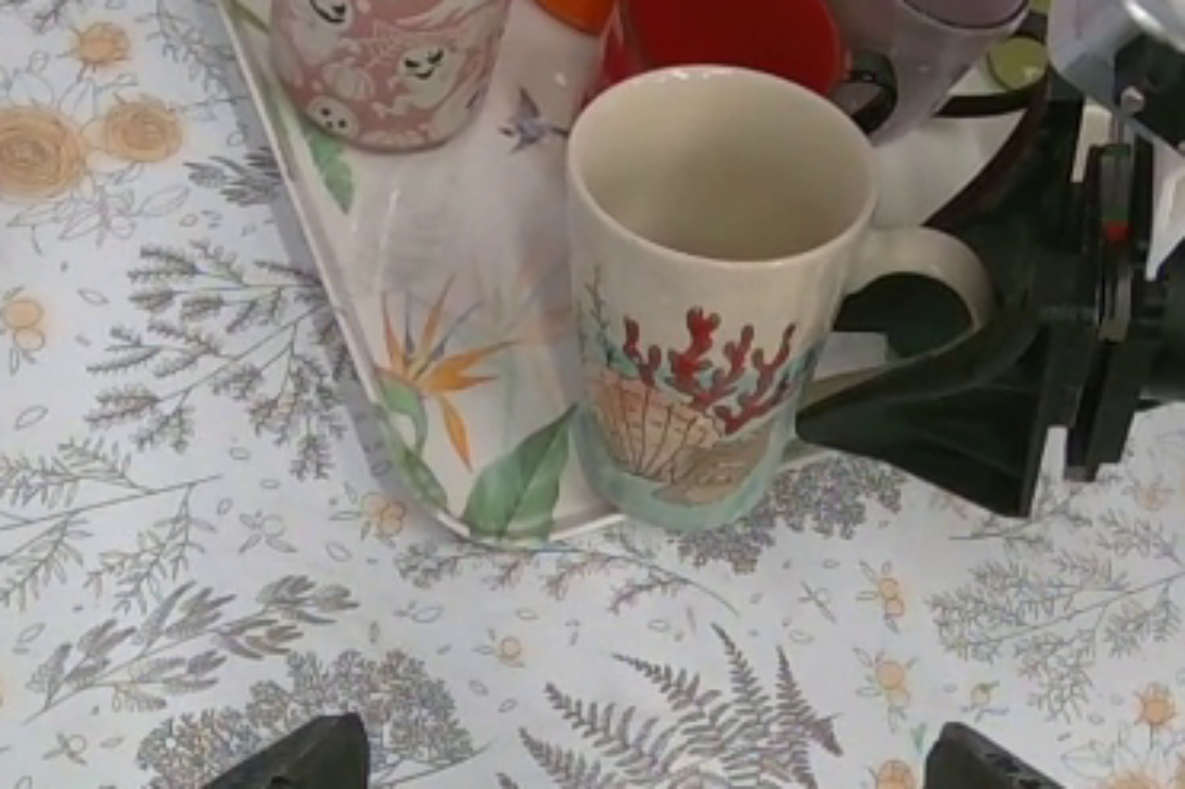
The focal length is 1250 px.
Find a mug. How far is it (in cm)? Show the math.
Pixel: (717, 180)
Edge pixels: (583, 377), (867, 144)
Span in the image = √((867 − 583)² + (377 − 144)²) = 367 px
Actual span ≈ 11.4 cm
Distance from the camera = focal length × actual span ÷ span in the image = 1250 × 11.4 ÷ 367 = 38.8 cm
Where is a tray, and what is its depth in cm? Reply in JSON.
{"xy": [439, 244], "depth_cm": 48.9}
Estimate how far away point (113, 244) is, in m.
0.451
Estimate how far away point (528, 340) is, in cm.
49.0
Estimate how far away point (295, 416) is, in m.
0.455
